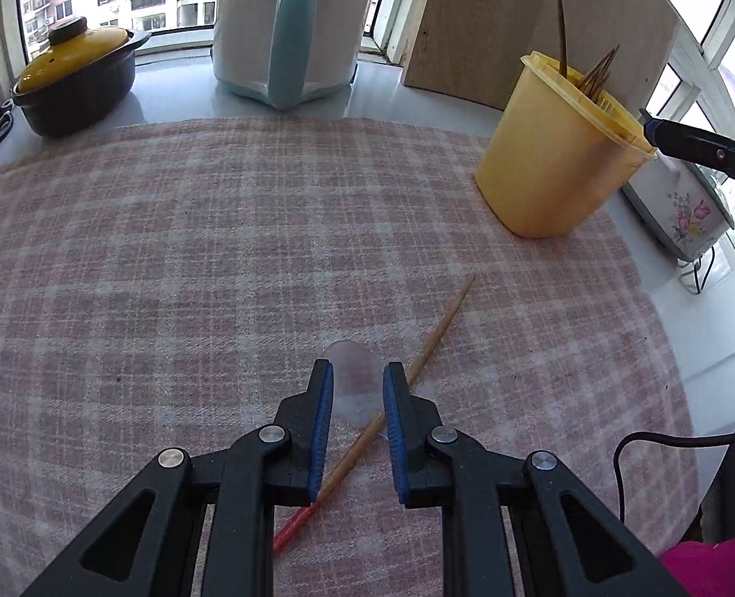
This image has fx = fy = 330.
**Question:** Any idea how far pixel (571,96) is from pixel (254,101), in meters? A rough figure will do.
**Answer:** 0.30 meters

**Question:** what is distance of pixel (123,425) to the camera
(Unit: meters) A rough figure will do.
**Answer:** 0.13 meters

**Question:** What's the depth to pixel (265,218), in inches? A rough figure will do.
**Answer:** 9 inches

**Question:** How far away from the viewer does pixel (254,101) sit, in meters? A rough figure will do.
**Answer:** 0.29 meters

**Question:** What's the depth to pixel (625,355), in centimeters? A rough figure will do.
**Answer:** 25 centimeters

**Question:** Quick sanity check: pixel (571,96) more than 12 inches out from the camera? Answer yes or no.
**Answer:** no

